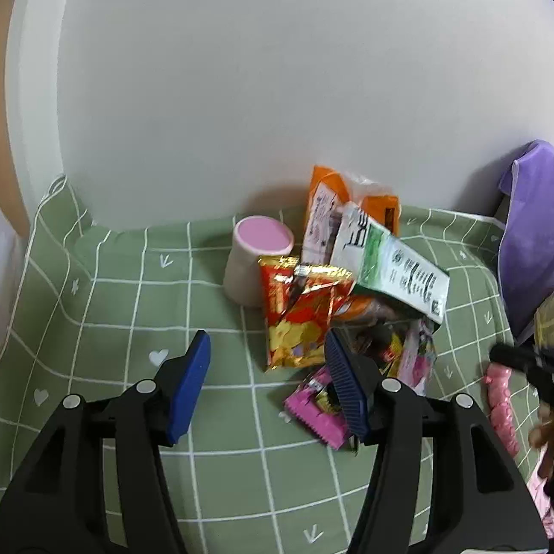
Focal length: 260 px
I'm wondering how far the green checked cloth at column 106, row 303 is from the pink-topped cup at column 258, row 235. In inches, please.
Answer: ~6 inches.
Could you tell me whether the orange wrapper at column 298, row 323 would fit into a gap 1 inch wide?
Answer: No.
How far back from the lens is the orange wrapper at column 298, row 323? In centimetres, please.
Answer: ~19 centimetres.
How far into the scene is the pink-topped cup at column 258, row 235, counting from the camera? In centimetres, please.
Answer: ~20 centimetres.
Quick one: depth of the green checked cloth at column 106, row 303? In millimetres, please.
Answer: ~202 millimetres.
